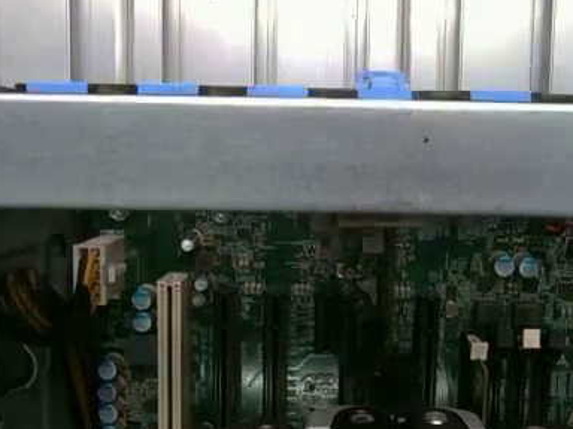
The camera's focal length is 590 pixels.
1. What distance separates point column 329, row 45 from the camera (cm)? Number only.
24.9
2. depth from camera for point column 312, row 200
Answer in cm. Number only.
8.7
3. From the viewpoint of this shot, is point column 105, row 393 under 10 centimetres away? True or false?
false
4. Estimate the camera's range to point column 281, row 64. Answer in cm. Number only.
25.1
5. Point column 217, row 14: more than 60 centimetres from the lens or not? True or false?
false
